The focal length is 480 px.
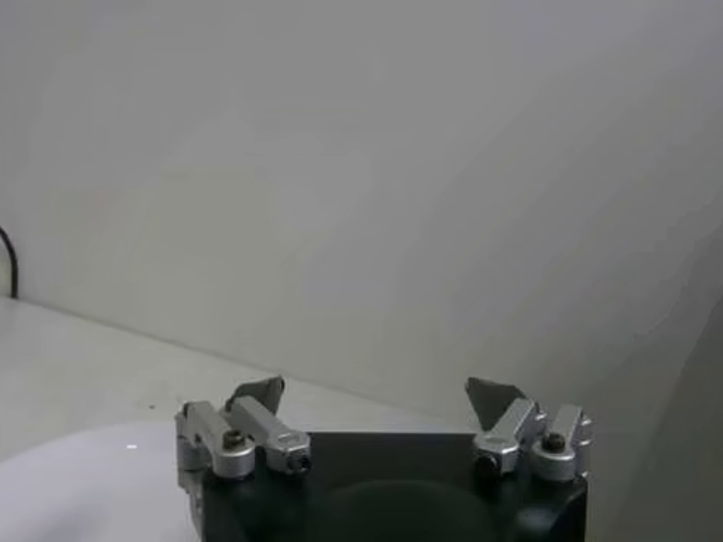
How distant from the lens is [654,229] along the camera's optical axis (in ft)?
1.782

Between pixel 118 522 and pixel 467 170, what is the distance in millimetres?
458

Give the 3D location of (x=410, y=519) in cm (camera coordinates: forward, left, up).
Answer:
(12.3, -1.2, -6.3)

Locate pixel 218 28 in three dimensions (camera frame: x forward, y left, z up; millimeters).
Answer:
(547, 163, 276)

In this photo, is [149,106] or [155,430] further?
[149,106]

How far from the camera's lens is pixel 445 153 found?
1.778ft

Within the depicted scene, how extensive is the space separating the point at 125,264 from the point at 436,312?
38.7 centimetres

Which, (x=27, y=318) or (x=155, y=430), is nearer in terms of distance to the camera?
(x=155, y=430)

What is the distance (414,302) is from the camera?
22.59 inches

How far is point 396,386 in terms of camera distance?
59.2 cm

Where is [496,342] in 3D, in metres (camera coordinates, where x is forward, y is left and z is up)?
(0.577, -0.162, -0.085)

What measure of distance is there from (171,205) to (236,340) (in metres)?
0.183

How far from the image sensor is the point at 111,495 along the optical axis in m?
0.335

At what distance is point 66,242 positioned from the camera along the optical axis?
1.953 feet

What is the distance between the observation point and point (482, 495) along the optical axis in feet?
0.447

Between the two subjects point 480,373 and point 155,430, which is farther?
point 480,373

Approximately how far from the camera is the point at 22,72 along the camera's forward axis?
0.573 metres

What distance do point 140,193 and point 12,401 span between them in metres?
0.270

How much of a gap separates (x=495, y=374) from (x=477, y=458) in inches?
18.01

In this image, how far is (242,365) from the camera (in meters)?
0.590

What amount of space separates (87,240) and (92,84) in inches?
7.39
